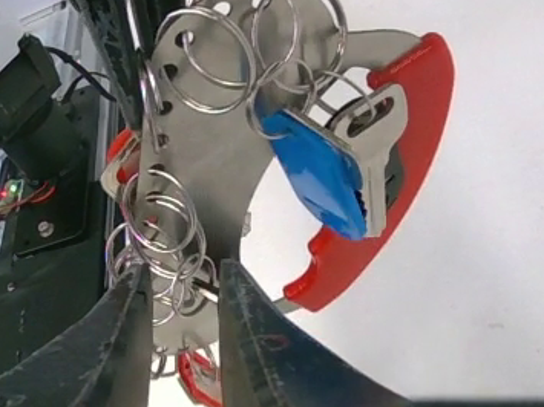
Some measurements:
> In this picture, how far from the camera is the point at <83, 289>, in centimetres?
It's roughly 49.1 centimetres from the lens.
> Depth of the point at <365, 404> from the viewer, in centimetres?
It's 7.2 centimetres away.
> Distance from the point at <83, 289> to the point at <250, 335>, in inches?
About 16.5 inches apart.
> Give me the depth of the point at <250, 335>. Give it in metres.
That's 0.099 metres.
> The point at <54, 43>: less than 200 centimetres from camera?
yes
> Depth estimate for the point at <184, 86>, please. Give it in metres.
0.142 metres, roughly.
